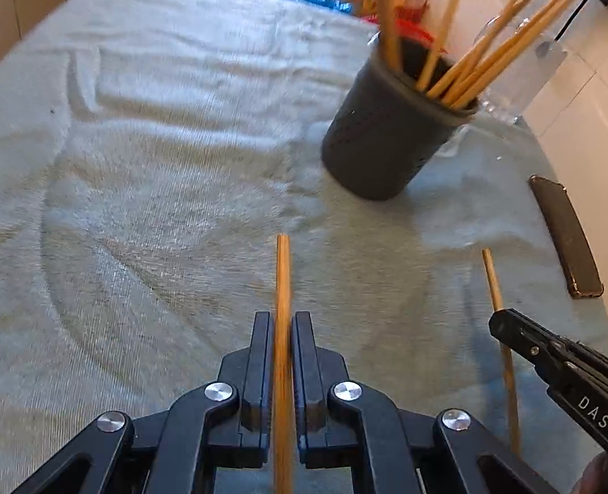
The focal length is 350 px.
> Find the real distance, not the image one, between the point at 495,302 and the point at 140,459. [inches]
9.1 in.
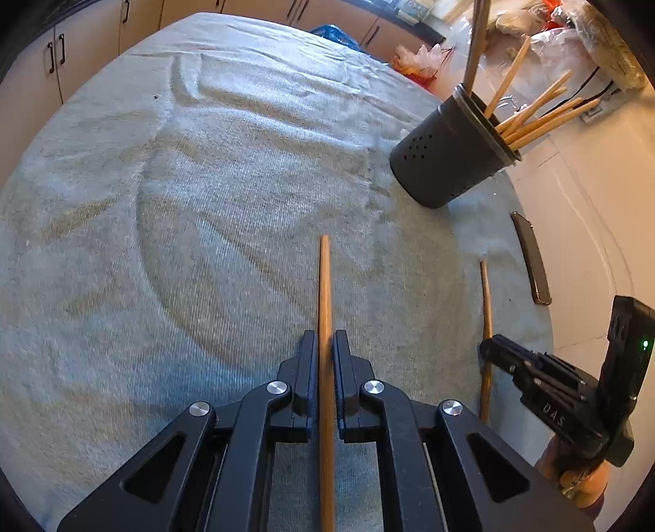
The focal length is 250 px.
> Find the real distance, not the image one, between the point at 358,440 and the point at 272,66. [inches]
12.6 in.
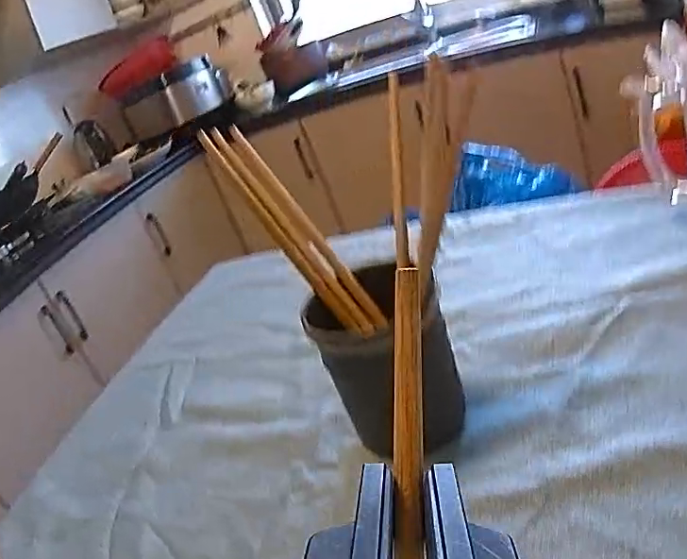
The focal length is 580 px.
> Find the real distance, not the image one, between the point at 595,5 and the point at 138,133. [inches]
59.2 in.
